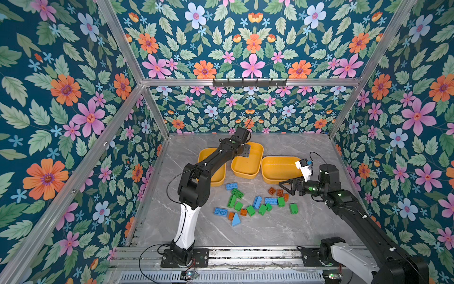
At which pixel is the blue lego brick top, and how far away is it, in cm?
(230, 186), 95.6 cm
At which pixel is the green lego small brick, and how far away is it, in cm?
(262, 208), 86.9 cm
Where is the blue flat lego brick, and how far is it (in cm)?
(271, 201), 89.8 cm
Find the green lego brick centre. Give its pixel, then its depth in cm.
(280, 200), 89.6 cm
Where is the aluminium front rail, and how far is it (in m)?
(257, 264), 0.738 m
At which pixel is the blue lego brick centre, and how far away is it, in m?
(257, 202), 0.881 m
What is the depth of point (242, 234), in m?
0.82
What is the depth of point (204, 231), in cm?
82.9
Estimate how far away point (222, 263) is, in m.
0.74
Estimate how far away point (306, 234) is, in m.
0.82
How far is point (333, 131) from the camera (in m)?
1.21
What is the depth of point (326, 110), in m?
1.11
